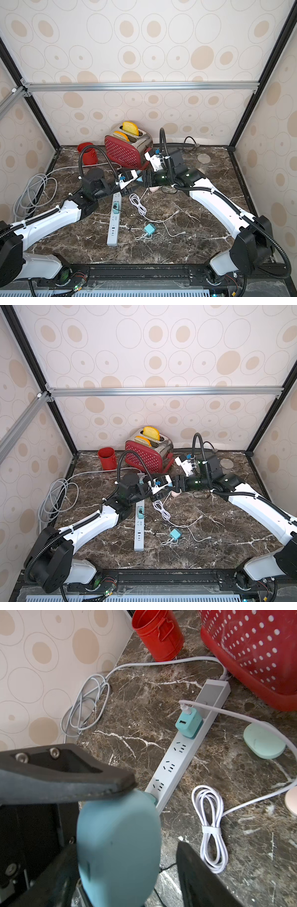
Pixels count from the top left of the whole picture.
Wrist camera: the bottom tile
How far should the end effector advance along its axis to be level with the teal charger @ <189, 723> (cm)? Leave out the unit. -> 22.1
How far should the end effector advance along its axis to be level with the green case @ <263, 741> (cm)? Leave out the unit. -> 17.8
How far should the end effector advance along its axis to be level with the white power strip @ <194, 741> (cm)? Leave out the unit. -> 23.7
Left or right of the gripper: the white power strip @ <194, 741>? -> right
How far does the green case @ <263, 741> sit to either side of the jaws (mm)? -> right by 210
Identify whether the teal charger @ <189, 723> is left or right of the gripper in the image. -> right
